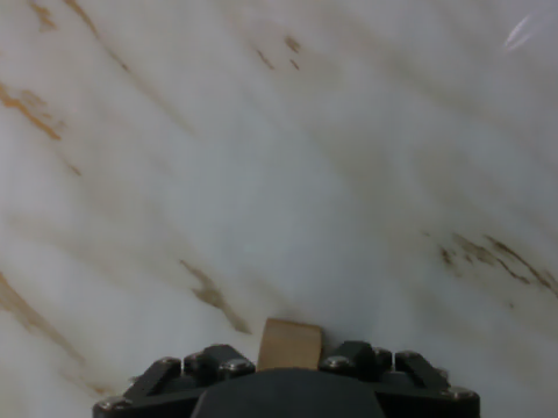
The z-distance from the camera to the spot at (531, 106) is 11.0 inches.
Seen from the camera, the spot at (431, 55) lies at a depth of 11.0 inches.
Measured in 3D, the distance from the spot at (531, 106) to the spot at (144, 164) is 8.4 inches.
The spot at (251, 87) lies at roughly 11.3 inches from the camera.
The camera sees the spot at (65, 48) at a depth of 11.4 inches.
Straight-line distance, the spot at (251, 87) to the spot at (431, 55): 3.9 inches.
